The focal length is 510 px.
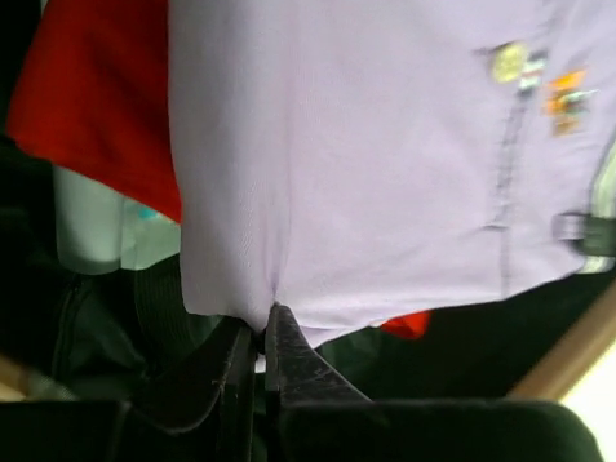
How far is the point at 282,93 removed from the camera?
188mm

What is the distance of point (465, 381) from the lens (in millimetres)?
300

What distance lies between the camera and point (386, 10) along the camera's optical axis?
0.215 metres

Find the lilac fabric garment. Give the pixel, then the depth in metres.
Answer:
(382, 137), 0.231 metres

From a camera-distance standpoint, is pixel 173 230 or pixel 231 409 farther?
pixel 173 230

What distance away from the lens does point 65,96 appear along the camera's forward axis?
0.150 meters

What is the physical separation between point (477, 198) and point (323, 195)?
3.80 inches

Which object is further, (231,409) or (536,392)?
(536,392)

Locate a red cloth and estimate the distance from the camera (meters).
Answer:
(85, 84), 0.154 meters

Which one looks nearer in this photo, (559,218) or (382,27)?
(382,27)

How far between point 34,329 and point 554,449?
21.3 centimetres

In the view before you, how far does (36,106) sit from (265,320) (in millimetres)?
93

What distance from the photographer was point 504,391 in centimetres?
28.8

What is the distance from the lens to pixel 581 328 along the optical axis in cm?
29.6

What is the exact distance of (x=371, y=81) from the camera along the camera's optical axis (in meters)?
0.220

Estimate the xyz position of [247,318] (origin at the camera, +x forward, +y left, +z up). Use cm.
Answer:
(13.2, 1.6, -2.3)

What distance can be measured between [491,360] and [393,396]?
0.205 feet

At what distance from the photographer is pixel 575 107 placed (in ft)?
0.897

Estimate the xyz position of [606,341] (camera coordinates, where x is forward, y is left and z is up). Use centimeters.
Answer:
(29.0, -16.9, -6.3)
